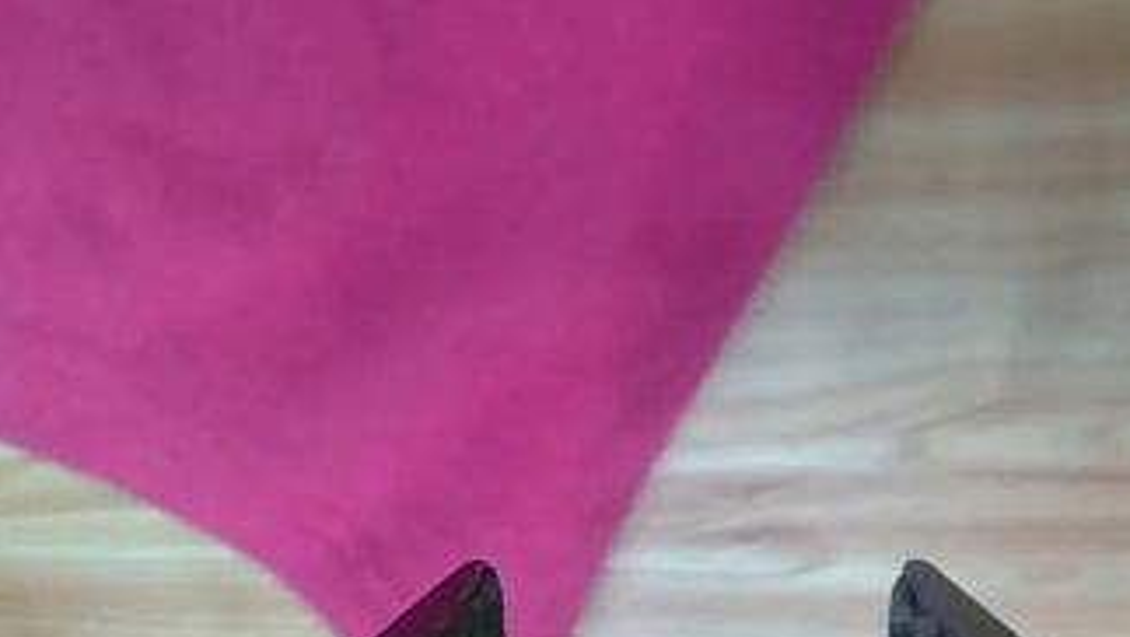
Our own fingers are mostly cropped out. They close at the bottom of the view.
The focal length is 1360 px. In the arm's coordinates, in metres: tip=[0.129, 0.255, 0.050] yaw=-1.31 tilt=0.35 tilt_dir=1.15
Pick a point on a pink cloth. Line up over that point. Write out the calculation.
Pink cloth: at (285, 43)
Where the gripper would land: (784, 412)
Gap right in the image ≈ -0.061 m
Gap up in the image ≈ 0.046 m
Image right, in the arm's axes = (cos(yaw), sin(yaw)) = (cos(-1.31), sin(-1.31)) = (0.258, -0.966)
Image up, in the arm's axes = (-sin(yaw), cos(yaw)) = (0.966, 0.258)
Move = gap right × image right + gap up × image up = -0.061 × (0.258, -0.966) + 0.046 × (0.966, 0.258) = (0.029, 0.071) m
New position = tip + move = (0.129, 0.255) + (0.029, 0.071) = (0.158, 0.326) m
Length of the move = √(0.029² + 0.071²) = 0.077 m
Lined up already (within 0.02 m)? 0.077 ≥ 0.02, so no
